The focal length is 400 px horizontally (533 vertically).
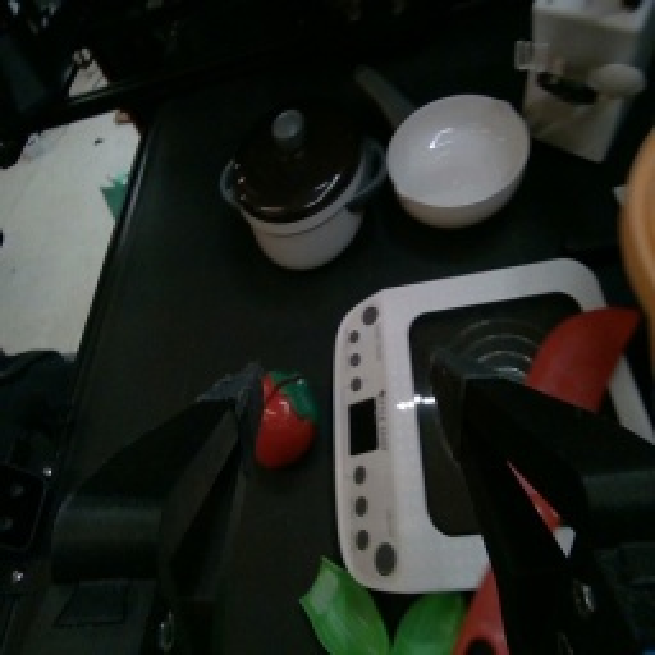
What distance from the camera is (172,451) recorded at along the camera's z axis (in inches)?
3.48

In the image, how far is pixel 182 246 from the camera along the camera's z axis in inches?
17.25

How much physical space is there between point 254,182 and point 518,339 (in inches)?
8.74

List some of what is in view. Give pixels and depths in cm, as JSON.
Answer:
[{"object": "white stove", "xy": [408, 451], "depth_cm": 25.0}]

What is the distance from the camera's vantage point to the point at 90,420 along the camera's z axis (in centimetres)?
34.9

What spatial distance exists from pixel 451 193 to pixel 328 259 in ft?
0.395

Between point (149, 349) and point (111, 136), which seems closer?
point (149, 349)

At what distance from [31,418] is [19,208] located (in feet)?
6.432

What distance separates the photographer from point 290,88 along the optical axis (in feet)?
1.792

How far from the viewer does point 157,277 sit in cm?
42.3

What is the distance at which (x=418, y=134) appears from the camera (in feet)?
1.243

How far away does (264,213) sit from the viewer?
32.8 cm

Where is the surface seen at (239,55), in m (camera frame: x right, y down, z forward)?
(-0.118, -0.276, 0.536)

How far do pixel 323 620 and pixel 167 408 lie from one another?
18.6cm

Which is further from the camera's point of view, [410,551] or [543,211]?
[543,211]

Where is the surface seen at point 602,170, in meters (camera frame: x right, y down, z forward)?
(0.241, -0.104, 0.347)

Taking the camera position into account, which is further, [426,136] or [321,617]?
[426,136]

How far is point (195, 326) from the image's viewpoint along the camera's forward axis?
37.6 cm
